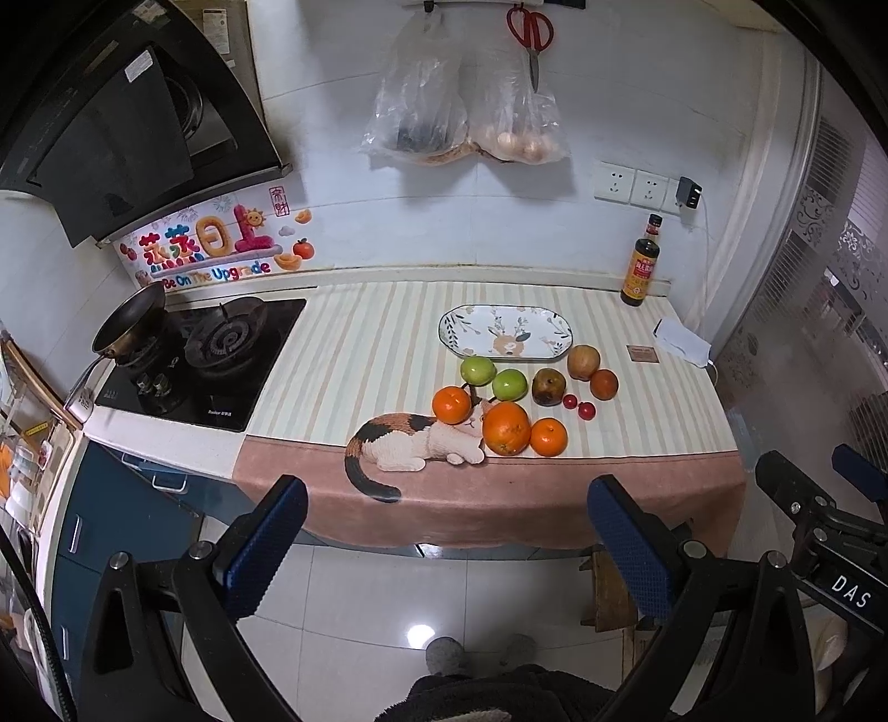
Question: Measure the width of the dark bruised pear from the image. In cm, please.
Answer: 6.2cm

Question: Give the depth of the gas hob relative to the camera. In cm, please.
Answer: 68.5cm

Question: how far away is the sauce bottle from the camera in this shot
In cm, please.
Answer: 68.6cm

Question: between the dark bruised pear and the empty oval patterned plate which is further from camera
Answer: the empty oval patterned plate

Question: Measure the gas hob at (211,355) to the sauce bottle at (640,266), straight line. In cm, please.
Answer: 105.7cm

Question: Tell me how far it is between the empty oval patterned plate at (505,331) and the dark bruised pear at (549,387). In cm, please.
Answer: 19.4cm

